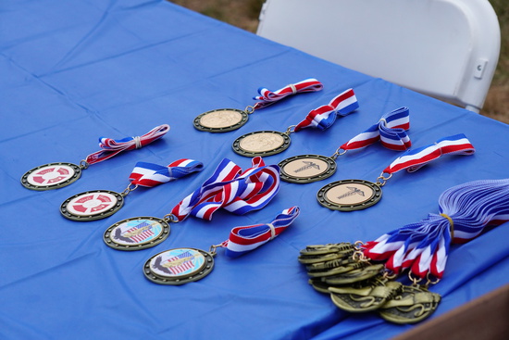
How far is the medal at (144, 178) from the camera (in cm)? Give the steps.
Endpoints: (67, 219), (189, 159)
Actual span ≈ 13.6 cm
Apparent span = √((189 − 67)² + (219 − 159)²) = 136 px
Focal length ≈ 1160 px
Depth = focal length × actual span / apparent span = 1160 × 13.6 / 136 = 116.0 cm
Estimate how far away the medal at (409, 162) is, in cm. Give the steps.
Endpoints: (322, 206), (472, 144)
Actual span ≈ 15.9 cm
Apparent span = √((472 − 322)² + (206 − 144)²) = 162 px
Depth = focal length × actual span / apparent span = 1160 × 15.9 / 162 = 113.9 cm
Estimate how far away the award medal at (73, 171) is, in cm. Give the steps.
Endpoints: (24, 187), (167, 125)
Actual span ≈ 16.6 cm
Apparent span = √((167 − 24)² + (187 − 125)²) = 156 px
Depth = focal length × actual span / apparent span = 1160 × 16.6 / 156 = 123.4 cm
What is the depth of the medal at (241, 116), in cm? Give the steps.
Endpoints: (197, 130), (317, 80)
Actual span ≈ 14.8 cm
Apparent span = √((317 − 197)² + (130 − 80)²) = 130 px
Depth = focal length × actual span / apparent span = 1160 × 14.8 / 130 = 132.1 cm
